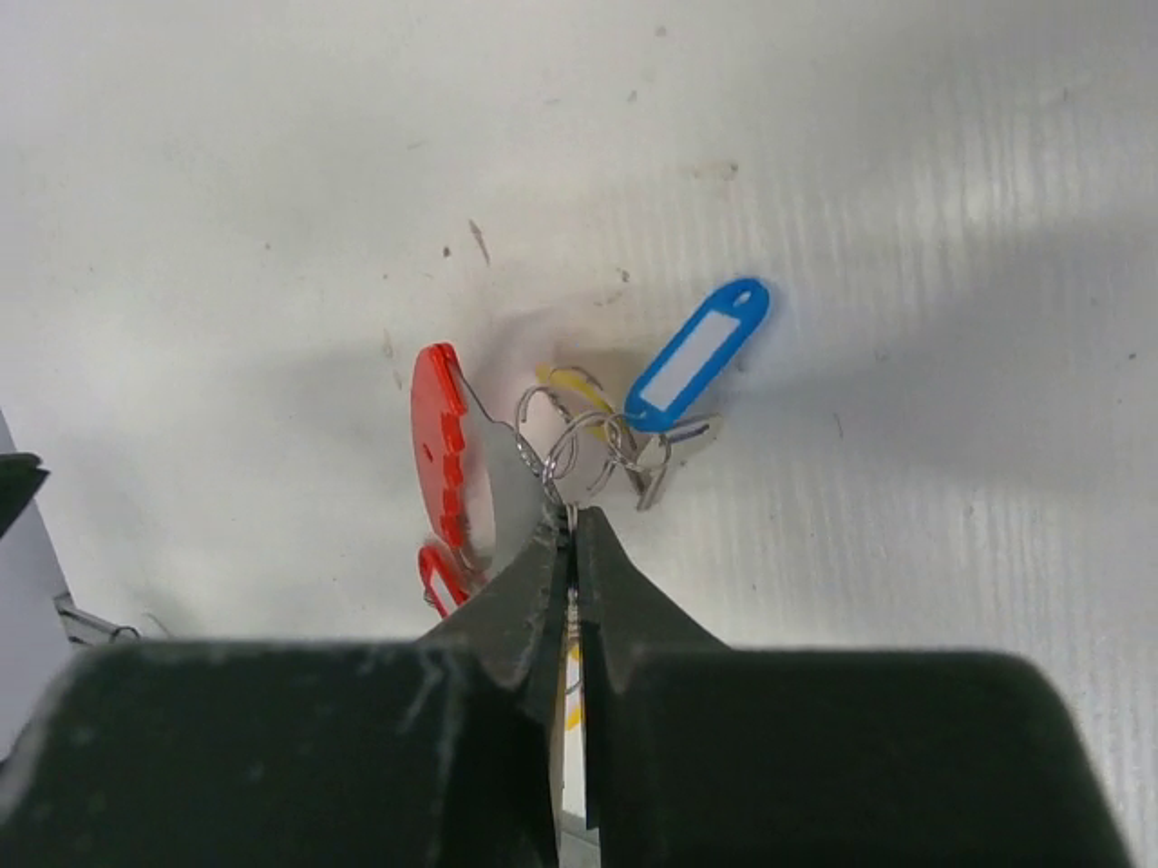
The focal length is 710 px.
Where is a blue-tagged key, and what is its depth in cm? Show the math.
Pixel: (733, 311)
Opposite edges: (634, 427), (759, 282)
Size in the image = sqrt((759 - 634)^2 + (427 - 282)^2) = 191 px
Real size ≈ 5.3 cm
Distance from the camera = focal length * real size / size in the image = 710 * 5.3 / 191 = 19.7 cm
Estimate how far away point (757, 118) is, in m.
0.17
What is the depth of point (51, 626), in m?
0.69
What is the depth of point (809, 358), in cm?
18.0
